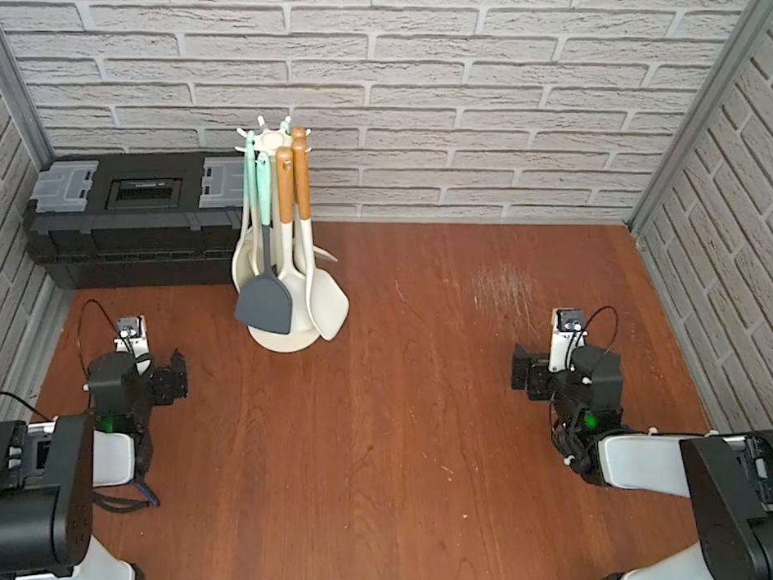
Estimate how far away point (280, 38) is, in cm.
96.8
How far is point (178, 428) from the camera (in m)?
0.95
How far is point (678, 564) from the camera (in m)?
0.57
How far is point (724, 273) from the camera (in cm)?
100.8
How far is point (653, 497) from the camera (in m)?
0.88
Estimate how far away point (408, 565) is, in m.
0.82
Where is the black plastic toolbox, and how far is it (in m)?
(92, 221), 0.985 m
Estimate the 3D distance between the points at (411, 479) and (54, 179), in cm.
79.2
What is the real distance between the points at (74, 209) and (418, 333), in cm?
63.2
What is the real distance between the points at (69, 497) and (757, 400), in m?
0.99
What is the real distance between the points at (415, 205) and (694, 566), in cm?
82.9
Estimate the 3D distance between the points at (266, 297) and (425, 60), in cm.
48.0
